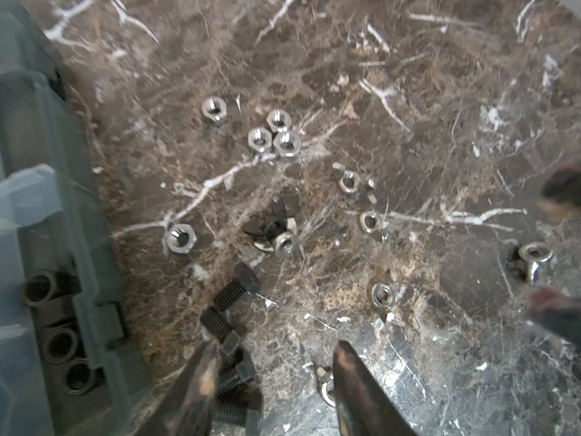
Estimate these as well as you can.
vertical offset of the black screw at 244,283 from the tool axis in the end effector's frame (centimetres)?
down 3.2 centimetres
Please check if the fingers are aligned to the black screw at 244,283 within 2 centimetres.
no
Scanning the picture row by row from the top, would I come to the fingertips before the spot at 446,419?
yes
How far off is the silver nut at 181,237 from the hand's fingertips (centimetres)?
13.3 centimetres
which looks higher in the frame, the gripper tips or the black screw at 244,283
the black screw at 244,283
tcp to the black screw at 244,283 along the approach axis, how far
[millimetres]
73 millimetres
